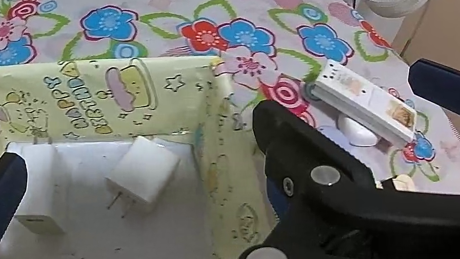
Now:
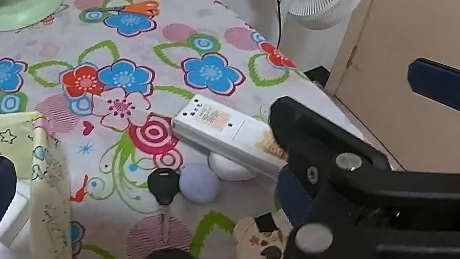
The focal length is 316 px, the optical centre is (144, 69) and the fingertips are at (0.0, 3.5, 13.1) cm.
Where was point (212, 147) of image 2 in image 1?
[346, 111]
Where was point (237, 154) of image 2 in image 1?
[371, 120]
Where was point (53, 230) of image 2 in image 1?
[258, 189]
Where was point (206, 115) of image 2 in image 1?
[343, 80]
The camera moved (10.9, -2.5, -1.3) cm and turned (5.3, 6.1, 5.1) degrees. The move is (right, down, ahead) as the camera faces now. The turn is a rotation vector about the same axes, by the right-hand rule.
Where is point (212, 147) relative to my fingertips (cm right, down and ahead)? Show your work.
Match in image 1: (346, 111)
Lens distortion: too large to triangulate
Depth by eye ≈ 28.9 cm
Right of the camera ≈ 6.4 cm
Down from the camera ≈ 7.4 cm
Offset = (right, down, depth) − fingertips = (6.4, 7.4, 28.9) − (0.0, 3.5, 13.1) = (6.4, 3.9, 15.8) cm
Is that point where the fingertips would close? no
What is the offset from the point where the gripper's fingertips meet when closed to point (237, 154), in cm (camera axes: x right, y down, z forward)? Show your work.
Match in image 1: (371, 120)
Lens distortion: too large to triangulate
Depth by eye ≈ 27.2 cm
Right of the camera ≈ 8.5 cm
Down from the camera ≈ 7.8 cm
Offset = (right, down, depth) − fingertips = (8.5, 7.8, 27.2) − (0.0, 3.5, 13.1) = (8.5, 4.3, 14.1) cm
Is that point where the fingertips would close? no
